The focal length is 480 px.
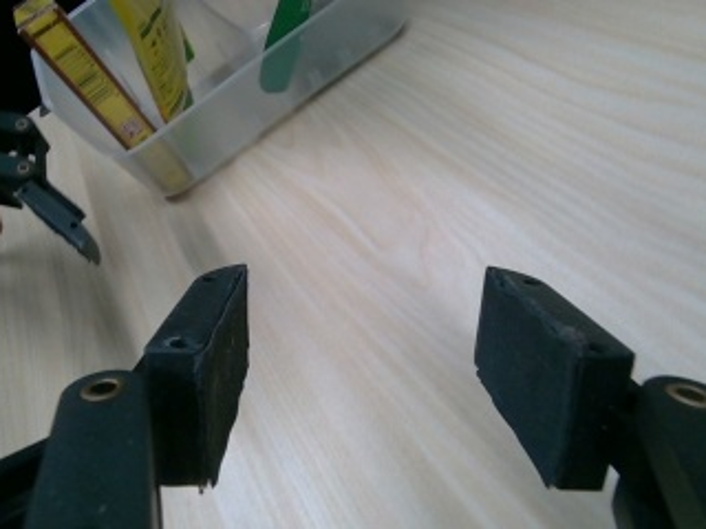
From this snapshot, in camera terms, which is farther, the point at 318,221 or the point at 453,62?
the point at 453,62

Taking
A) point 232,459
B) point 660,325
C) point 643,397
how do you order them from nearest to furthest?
1. point 643,397
2. point 660,325
3. point 232,459

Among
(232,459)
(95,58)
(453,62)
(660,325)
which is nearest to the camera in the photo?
(660,325)

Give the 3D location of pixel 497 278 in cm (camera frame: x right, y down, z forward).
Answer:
(2.9, 0.3, 9.9)

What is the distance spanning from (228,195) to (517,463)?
0.729 feet

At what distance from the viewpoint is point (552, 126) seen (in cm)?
24.4

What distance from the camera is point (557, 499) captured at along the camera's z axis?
15.6 cm

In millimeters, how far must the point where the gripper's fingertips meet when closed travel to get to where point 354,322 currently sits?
107

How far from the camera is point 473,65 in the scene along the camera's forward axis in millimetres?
291

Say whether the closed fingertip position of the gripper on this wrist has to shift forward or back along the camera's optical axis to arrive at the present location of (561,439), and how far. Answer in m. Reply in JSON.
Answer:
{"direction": "back", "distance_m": 0.037}

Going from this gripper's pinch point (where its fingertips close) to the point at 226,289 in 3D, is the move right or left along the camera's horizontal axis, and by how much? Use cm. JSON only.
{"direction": "left", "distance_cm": 2.4}

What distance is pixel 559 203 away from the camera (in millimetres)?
218

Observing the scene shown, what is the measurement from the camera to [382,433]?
7.32 inches

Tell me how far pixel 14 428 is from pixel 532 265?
283 millimetres

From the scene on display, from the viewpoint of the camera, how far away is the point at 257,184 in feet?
0.977

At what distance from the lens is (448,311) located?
8.10 inches

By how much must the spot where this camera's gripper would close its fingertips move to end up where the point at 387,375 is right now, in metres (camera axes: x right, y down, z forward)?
(0.013, 0.039, 0.086)

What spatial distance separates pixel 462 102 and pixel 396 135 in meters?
0.041

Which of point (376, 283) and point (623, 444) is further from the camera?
point (376, 283)

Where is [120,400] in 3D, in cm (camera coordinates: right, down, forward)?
(-3.1, 1.8, 6.2)

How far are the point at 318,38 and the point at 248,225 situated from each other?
12.6 centimetres

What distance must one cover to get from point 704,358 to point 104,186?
1.242 ft

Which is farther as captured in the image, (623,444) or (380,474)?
(380,474)

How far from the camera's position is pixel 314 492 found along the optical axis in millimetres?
181

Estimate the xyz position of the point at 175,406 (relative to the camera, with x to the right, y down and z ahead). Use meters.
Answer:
(-0.026, 0.021, 0.068)

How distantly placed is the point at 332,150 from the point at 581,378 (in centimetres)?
24.0

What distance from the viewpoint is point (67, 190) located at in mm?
381
